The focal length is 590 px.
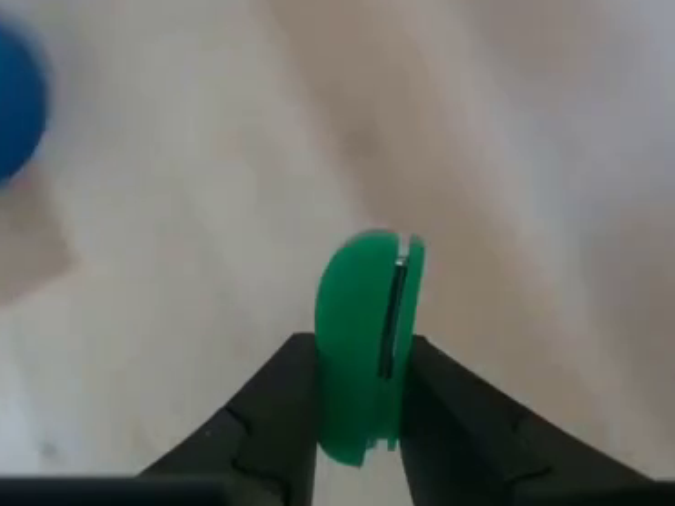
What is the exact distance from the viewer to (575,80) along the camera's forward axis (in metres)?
0.157

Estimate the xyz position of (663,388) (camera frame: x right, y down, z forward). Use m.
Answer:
(0.080, 0.034, 0.151)

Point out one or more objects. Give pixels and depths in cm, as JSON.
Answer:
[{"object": "green stapler remover", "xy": [366, 344], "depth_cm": 9.8}]

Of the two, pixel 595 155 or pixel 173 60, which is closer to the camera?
pixel 595 155

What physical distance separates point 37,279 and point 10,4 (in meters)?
0.093

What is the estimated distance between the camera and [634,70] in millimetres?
154

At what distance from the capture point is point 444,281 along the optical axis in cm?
16.2

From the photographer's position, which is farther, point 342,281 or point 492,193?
point 492,193

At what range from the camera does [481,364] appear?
159 mm

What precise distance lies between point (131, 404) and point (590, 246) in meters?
0.139

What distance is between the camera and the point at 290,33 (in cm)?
17.2

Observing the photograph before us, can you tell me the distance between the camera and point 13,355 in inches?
7.39

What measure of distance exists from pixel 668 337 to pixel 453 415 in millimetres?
101

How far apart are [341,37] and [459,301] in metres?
0.081

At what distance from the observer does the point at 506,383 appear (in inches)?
6.23

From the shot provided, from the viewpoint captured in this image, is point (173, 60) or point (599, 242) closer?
point (599, 242)

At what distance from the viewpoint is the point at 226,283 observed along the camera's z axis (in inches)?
6.85

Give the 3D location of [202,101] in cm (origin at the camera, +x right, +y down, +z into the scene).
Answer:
(-4.1, -4.6, 17.7)
